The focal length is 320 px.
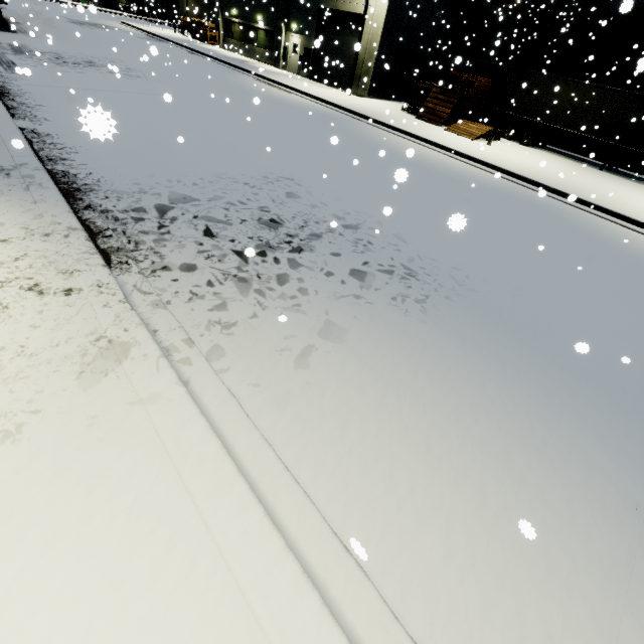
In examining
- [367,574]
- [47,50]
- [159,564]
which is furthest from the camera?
[47,50]

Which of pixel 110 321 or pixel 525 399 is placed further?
pixel 525 399

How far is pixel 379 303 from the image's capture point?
5102 millimetres

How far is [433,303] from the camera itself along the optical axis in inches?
213

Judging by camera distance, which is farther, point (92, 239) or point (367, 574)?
point (92, 239)

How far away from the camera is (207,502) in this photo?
7.68 feet

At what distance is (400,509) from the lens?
2.84 m

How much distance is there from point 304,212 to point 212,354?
14.9 ft

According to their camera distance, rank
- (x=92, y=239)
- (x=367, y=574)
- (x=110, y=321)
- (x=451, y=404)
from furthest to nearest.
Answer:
(x=92, y=239), (x=451, y=404), (x=110, y=321), (x=367, y=574)

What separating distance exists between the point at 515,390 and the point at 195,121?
501 inches

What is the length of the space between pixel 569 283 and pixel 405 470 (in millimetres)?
6405

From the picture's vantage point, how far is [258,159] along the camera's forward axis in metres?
9.41

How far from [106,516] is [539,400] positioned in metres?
4.70

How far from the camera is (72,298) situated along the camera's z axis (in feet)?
11.9

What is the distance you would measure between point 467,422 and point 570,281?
5.49m

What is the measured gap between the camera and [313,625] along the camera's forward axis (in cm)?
195

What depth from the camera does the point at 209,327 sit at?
404 cm

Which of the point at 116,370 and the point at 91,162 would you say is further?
the point at 91,162

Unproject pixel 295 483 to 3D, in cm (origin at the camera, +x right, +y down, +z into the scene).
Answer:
(-23, 139, 276)

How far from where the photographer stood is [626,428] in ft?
13.4

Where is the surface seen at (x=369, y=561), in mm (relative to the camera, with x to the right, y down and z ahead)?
(371, 1865, 2502)

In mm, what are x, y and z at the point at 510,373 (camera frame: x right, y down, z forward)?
(2602, 715, 4441)

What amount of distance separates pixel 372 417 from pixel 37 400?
3056mm
